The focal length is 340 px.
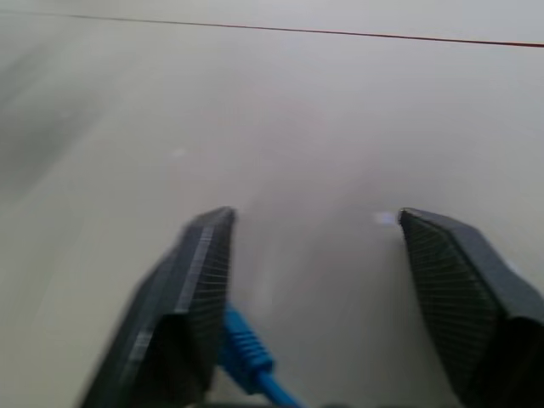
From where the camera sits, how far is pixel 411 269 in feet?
0.29

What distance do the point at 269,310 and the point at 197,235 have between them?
0.03m

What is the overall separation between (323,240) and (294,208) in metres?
0.01

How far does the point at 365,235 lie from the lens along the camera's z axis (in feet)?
0.33

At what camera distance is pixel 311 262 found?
0.320 feet

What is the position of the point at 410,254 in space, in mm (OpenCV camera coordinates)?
(39, 14, 91)

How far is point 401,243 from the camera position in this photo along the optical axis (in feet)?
0.32

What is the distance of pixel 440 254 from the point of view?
0.07 m

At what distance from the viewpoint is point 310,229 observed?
0.341 feet

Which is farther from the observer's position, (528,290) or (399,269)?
(399,269)

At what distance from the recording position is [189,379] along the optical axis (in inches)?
2.64

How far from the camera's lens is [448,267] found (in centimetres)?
7.1

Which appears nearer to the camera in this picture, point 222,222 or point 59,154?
point 222,222

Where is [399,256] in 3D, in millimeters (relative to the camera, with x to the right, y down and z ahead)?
(37, 15, 94)

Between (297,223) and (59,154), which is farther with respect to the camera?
(59,154)

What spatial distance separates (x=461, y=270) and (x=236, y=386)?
59 mm

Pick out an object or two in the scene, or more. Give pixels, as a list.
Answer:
- thin bright blue Ethernet cable [247, 353]
